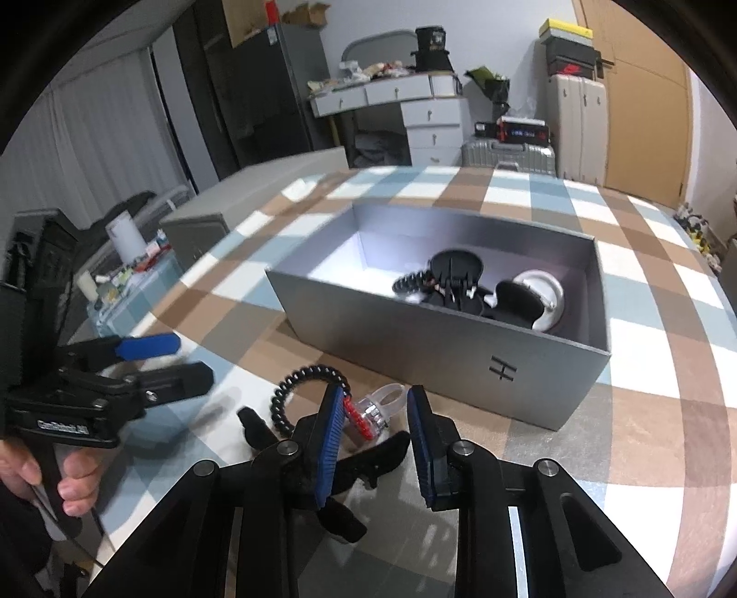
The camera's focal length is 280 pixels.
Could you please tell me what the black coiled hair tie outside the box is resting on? The checkered tablecloth
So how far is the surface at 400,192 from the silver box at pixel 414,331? They're about 33.5 centimetres apart.
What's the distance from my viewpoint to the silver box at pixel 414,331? Roughly 12.4 centimetres from the viewpoint.
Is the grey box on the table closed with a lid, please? No, it's open.
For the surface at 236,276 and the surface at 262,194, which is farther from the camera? The farther one is the surface at 262,194.
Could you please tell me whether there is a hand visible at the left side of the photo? Yes, there is.
